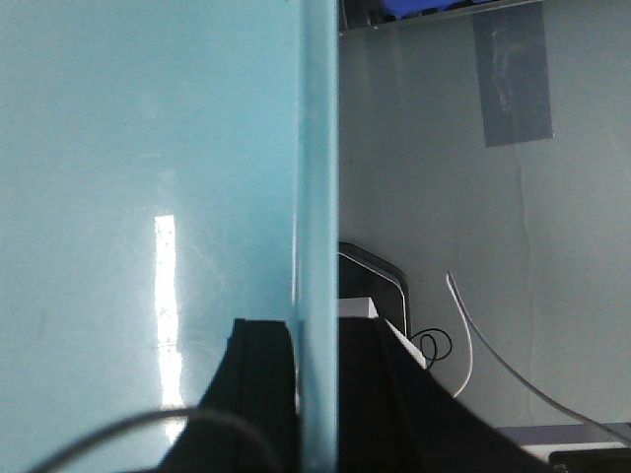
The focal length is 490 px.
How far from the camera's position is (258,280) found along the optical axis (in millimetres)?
180

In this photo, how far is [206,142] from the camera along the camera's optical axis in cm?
18.4

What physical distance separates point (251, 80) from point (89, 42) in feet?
0.209

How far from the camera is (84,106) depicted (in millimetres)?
188

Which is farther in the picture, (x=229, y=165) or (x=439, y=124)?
(x=439, y=124)

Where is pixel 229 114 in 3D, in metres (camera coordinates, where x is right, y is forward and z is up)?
(-0.032, 0.184, 0.040)

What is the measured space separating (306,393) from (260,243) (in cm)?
8.8

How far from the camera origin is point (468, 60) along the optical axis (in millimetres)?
1029

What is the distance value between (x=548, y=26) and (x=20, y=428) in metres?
1.106

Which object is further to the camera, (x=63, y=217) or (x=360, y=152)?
(x=360, y=152)

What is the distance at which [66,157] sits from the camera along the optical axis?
0.188 meters

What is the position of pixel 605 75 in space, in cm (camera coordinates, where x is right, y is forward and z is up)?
(59.2, 100.1, 29.6)

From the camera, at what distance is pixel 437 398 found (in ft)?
0.276

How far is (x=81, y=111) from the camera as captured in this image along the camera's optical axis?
0.188 m

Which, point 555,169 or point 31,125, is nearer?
point 31,125

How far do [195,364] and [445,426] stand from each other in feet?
0.404

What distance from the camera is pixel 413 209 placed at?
1.092 m

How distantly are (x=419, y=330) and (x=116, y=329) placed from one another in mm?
965

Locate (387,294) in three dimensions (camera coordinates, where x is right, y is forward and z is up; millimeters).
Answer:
(143, 957, -145)

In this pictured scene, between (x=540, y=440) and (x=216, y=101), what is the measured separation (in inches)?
17.59

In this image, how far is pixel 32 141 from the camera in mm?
190
